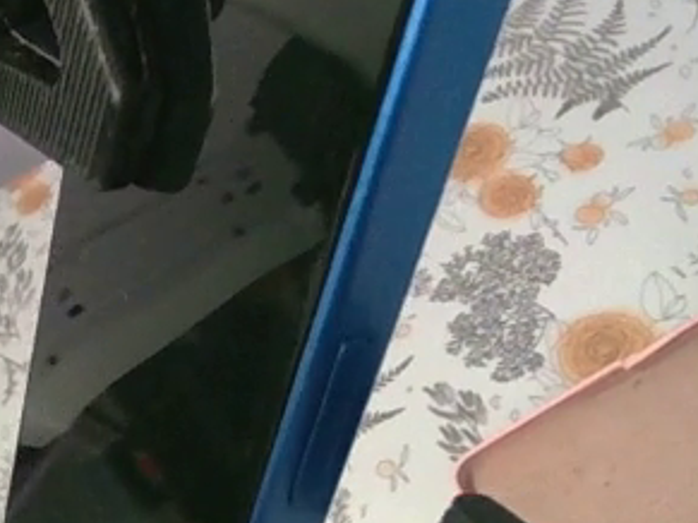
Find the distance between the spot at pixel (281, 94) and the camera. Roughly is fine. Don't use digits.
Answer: Nine centimetres.
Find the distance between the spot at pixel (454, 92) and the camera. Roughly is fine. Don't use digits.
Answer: Eight centimetres.
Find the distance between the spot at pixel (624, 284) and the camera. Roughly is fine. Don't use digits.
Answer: Forty-nine centimetres.
